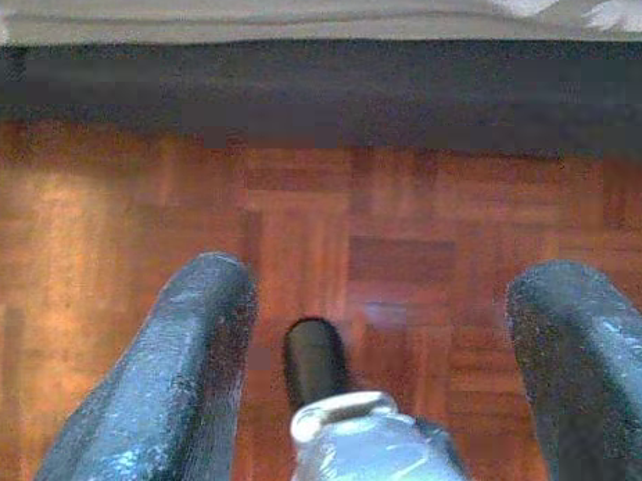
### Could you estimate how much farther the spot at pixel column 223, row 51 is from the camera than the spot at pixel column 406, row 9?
2.4 inches

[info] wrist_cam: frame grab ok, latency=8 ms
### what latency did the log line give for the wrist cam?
8 ms

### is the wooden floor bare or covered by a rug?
the floor is bare.

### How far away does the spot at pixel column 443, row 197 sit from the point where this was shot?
26.9 inches

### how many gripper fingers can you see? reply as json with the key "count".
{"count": 3}

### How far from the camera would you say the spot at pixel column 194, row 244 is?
26.9 inches

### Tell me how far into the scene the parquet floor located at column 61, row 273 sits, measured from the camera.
26.6 inches

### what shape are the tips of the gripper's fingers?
rounded and blunt

